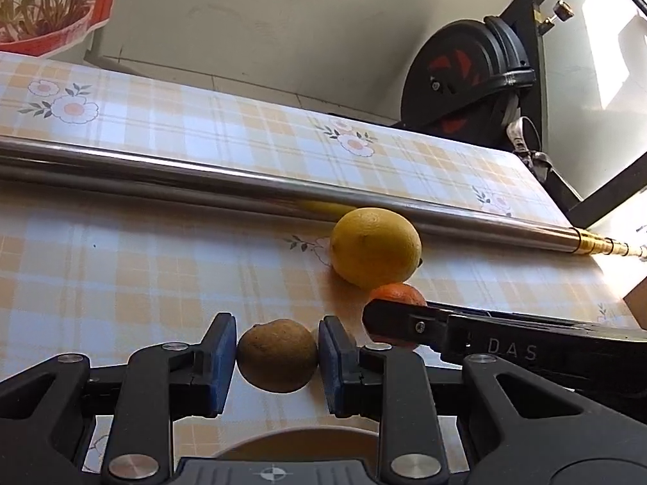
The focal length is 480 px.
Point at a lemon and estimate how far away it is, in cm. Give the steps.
Position in the image: (373, 245)
Edges: (330, 248), (421, 248)
Size in the image = 421 - 330 = 91 px
True size ≈ 6.1 cm
Depth = focal length × true size / size in the image = 480 × 6.1 / 91 = 32.2 cm
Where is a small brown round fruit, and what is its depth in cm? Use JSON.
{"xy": [277, 355], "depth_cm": 12.9}
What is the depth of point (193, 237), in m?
0.30
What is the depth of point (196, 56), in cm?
140.0
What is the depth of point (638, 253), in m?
0.55
